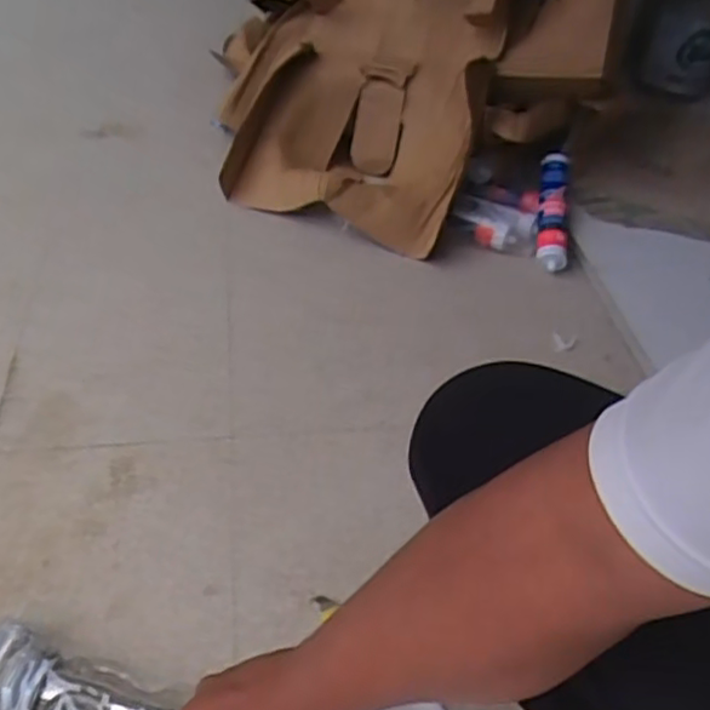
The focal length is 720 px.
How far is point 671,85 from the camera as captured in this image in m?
1.802

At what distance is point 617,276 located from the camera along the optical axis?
49.92 inches

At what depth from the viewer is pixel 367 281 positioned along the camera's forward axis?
1.222 metres

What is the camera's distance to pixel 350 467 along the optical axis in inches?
36.69

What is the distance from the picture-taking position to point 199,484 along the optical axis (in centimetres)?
90.6

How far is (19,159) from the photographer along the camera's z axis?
1.463 m

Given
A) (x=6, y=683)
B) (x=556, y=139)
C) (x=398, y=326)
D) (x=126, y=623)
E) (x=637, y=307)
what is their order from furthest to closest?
(x=556, y=139)
(x=637, y=307)
(x=398, y=326)
(x=126, y=623)
(x=6, y=683)

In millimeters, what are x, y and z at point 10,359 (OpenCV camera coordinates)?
(-514, 6, 1071)

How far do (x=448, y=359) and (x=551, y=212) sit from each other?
1.277 ft

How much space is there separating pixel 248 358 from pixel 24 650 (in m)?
0.508

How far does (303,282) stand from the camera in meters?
1.238

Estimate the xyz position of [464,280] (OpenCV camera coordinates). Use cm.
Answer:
(18.6, -12.6, 122.2)

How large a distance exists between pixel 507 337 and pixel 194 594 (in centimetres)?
60.3

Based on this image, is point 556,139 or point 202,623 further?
point 556,139

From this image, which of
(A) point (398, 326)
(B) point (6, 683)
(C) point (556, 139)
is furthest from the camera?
(C) point (556, 139)

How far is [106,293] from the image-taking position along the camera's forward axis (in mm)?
1184

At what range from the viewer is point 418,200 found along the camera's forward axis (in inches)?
49.15

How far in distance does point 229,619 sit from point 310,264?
67.0cm

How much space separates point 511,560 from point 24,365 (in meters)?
0.908

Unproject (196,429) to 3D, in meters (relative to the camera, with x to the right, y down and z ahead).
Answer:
(-0.210, 0.099, 0.961)

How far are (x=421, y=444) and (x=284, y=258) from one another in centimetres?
84.2

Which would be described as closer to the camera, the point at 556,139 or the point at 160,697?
the point at 160,697

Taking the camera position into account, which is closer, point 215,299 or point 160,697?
point 160,697
